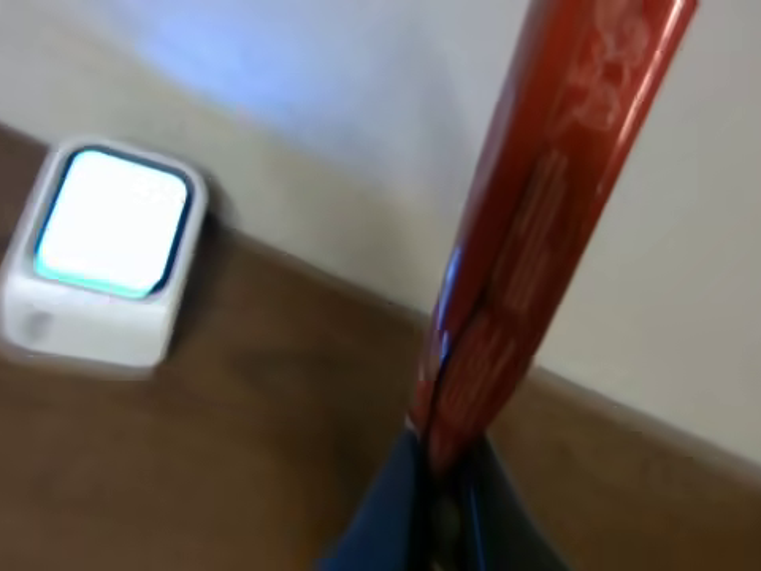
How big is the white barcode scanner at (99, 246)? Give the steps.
True size ≈ 13.4 cm
Edges: (68, 359), (128, 146)
Apparent size = sqrt((128 - 68)^2 + (359 - 146)^2) = 221 px
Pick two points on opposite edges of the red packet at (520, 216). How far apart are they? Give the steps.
True size ≈ 1.8 cm
Edges: (471, 194), (584, 245)
Apparent size = sqrt((584 - 471)^2 + (245 - 194)^2) = 124 px
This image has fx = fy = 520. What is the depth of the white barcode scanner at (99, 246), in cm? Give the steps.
Distance from the camera = focal length * true size / apparent size = 520 * 13.4 / 221 = 31.5 cm
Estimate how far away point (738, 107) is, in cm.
27.2
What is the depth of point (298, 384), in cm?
39.6
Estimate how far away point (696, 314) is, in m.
0.407
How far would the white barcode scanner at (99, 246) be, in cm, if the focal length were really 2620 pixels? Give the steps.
Distance from the camera = focal length * true size / apparent size = 2620 * 13.4 / 221 = 158.9 cm
